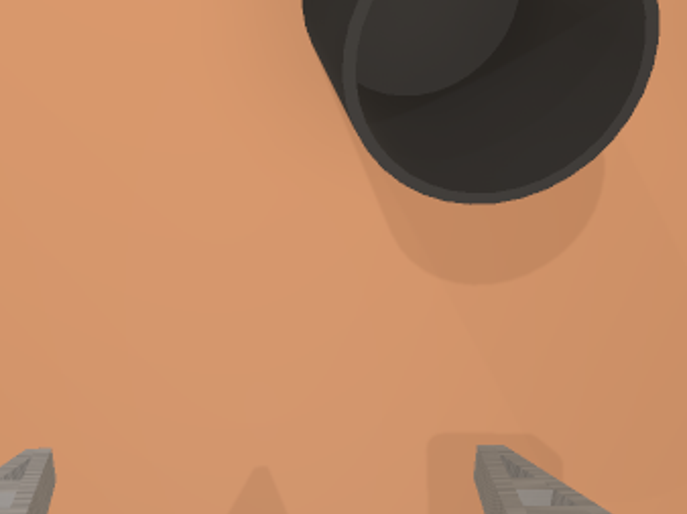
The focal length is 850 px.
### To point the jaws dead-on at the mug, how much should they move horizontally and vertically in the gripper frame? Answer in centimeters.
Right: 6.7 cm, up: 4.7 cm.

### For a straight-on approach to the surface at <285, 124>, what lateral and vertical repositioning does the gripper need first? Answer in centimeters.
Right: 1.0 cm, up: 1.2 cm.

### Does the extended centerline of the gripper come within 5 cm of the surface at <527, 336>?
No.

